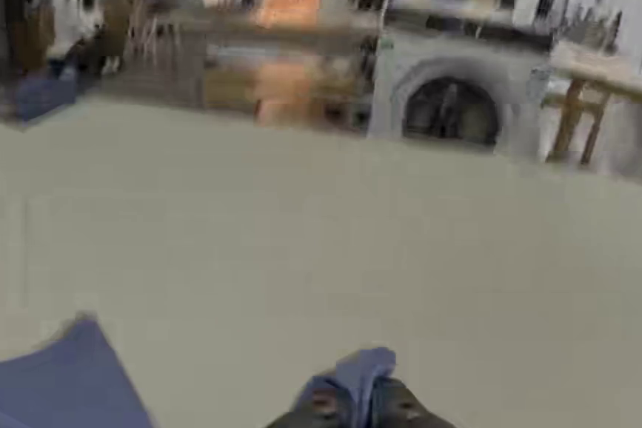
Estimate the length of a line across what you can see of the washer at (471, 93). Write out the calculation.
True size: about 58.3 cm
Edges: (374, 80), (541, 104)
Size in the image = sqrt((541 - 374)^2 + (104 - 80)^2) = 169 px
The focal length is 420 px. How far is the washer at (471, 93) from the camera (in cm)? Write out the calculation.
Distance from the camera = focal length * true size / size in the image = 420 * 58.3 / 169 = 144.9 cm
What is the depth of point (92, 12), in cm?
309.9
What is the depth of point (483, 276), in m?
0.562
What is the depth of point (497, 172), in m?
0.874
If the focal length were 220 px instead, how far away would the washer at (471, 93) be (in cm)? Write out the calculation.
Distance from the camera = focal length * true size / size in the image = 220 * 58.3 / 169 = 75.9 cm
